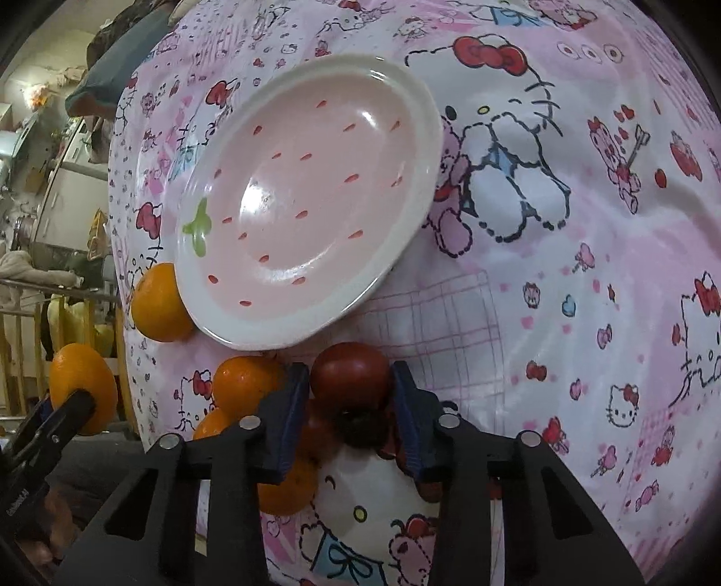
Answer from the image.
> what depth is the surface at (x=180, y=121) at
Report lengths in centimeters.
24.7 centimeters.
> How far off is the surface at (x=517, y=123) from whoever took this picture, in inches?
3.7 inches.
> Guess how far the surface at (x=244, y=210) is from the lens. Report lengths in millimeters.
186 millimeters.
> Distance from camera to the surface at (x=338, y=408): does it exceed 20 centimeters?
No.
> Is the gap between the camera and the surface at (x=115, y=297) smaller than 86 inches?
Yes.
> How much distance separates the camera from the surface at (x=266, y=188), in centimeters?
17.8 centimeters.
